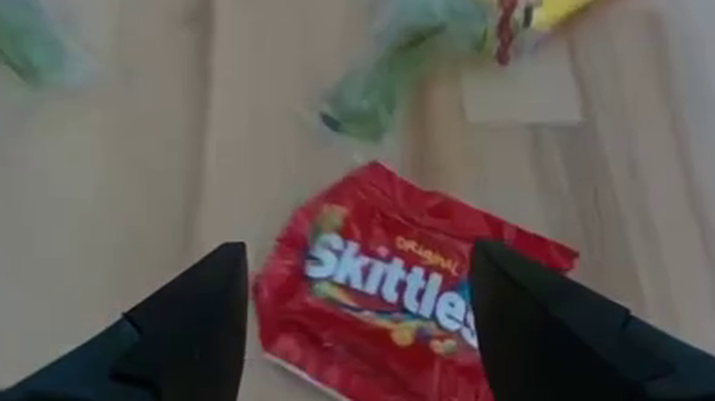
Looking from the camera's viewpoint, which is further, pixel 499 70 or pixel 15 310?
pixel 499 70

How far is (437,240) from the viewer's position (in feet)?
0.635

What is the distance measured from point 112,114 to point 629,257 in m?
0.179

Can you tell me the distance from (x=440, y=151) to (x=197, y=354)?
5.87 inches

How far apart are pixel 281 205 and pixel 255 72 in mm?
54

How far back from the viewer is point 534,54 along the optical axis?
0.229 metres

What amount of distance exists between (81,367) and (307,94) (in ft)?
0.533

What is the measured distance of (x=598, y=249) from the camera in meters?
0.199

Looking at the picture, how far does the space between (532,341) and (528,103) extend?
15.0 cm

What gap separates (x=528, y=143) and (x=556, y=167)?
0.039 feet

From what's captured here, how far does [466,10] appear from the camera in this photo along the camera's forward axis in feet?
0.684

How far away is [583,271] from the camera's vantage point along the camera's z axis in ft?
0.641

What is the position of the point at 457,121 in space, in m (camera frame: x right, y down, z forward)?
(0.034, -0.028, 0.214)

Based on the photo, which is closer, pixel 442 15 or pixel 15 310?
pixel 15 310

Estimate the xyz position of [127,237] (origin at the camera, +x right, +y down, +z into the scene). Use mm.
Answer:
(-74, 12, 186)

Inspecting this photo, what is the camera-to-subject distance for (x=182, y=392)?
2.64 inches

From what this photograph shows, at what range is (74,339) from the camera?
17.3 cm

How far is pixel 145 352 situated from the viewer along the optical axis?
65mm

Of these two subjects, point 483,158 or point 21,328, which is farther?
point 483,158

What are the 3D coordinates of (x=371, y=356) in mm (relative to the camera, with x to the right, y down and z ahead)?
(3, 45, 178)

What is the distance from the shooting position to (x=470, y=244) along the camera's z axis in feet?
0.638
